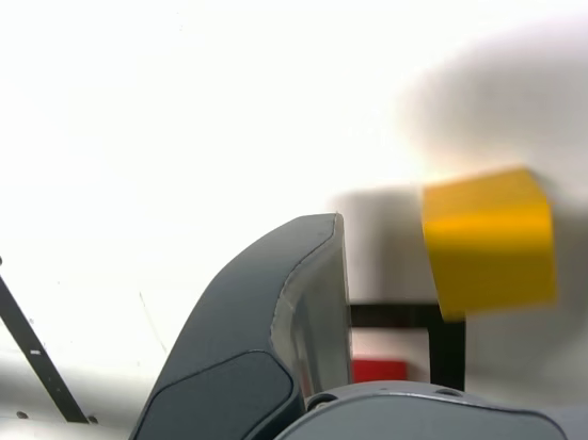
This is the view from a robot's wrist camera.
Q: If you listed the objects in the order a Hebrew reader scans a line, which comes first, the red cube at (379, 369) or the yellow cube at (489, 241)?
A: the yellow cube
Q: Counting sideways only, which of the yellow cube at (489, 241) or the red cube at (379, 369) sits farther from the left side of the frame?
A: the yellow cube
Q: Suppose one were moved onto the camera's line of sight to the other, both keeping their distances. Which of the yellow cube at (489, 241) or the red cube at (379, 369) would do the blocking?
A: the yellow cube
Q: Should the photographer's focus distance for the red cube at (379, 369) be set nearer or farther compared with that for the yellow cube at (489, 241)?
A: farther
